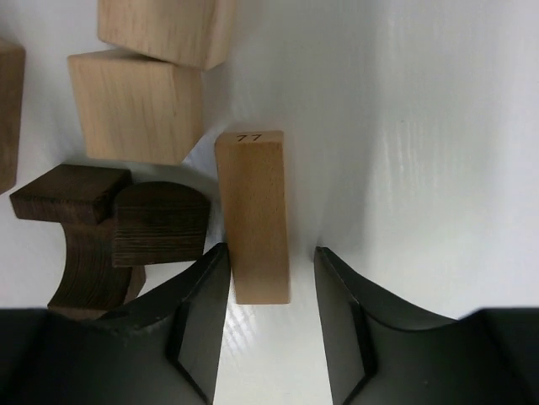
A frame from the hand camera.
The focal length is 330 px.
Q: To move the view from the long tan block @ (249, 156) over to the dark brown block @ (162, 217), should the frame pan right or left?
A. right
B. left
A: B
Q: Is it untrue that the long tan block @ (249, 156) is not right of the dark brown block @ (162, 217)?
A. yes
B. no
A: A
